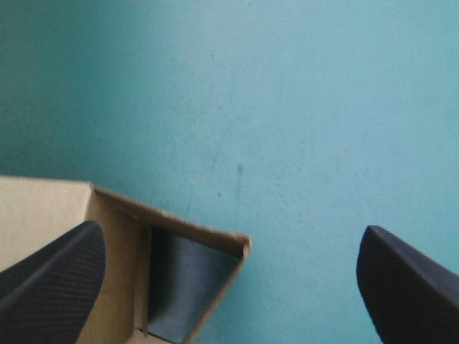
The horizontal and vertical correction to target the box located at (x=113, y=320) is 0.098 meters left and 0.163 meters down.
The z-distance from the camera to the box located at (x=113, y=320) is 0.300 meters.
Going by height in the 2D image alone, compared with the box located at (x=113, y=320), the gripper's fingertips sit higher.
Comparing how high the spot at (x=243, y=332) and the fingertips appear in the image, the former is lower.
